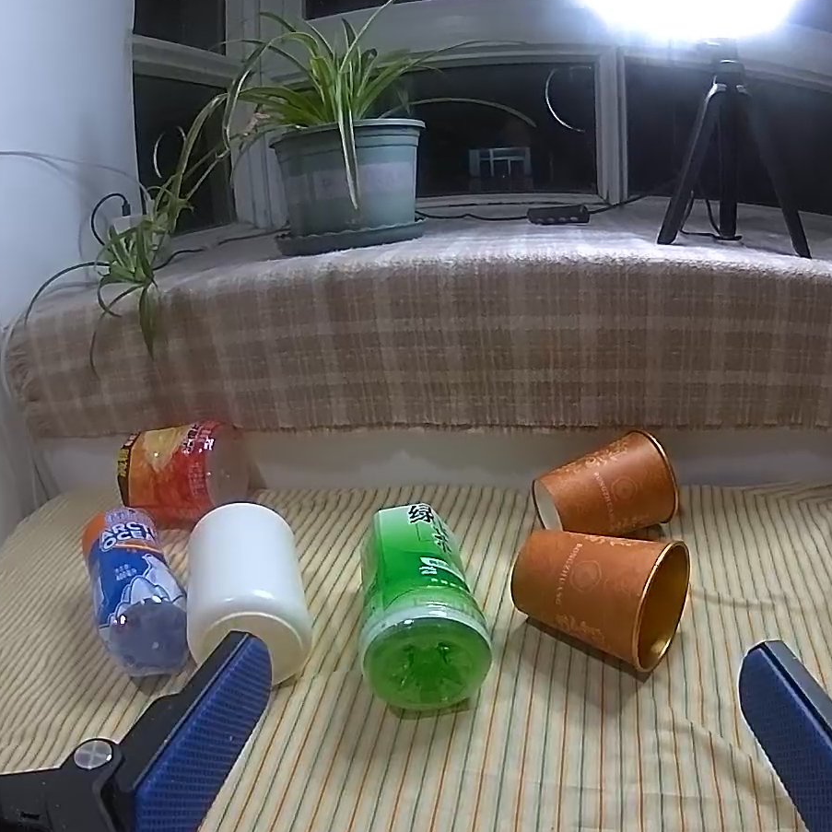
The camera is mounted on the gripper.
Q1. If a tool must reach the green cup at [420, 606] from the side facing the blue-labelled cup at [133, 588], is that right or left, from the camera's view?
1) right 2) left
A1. 2)

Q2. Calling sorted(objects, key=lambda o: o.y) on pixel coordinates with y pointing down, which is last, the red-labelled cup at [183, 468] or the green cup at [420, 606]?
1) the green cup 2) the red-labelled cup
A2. 1)

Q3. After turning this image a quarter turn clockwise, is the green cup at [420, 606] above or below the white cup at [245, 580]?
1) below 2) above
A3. 1)

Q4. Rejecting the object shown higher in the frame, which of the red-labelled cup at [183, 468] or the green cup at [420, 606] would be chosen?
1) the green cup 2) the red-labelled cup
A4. 1)

